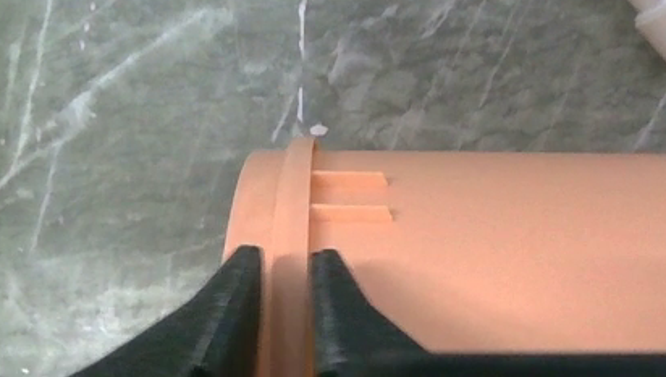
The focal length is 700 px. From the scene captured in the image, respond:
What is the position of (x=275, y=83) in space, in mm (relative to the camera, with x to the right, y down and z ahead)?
(-28, -51, 340)

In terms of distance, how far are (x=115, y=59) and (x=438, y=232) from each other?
0.242m

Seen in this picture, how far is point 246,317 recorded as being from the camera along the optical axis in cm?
11.8

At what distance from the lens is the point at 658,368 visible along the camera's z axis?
3.5 cm

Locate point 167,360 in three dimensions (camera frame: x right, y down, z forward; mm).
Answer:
(-20, 21, 85)

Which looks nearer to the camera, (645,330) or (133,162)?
(645,330)

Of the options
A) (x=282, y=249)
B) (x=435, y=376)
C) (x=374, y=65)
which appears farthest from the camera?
(x=374, y=65)

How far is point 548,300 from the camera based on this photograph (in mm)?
149

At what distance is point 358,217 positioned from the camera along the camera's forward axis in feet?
0.507

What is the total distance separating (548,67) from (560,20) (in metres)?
0.022

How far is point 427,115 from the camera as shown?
336 mm

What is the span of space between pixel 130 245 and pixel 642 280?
0.269 m

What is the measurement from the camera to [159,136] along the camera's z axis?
0.350 meters

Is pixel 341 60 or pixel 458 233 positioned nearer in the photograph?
pixel 458 233

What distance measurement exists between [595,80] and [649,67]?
24 mm

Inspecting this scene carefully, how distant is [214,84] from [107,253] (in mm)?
105

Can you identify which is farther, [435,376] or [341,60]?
[341,60]

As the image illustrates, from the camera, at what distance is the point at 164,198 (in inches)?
13.98

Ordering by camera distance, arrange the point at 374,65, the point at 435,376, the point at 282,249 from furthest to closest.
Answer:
the point at 374,65
the point at 282,249
the point at 435,376

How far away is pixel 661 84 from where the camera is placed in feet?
1.060

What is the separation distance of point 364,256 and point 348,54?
0.201 metres

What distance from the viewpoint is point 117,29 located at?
0.342m

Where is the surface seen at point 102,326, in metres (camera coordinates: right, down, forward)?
(-0.123, 0.073, 0.371)
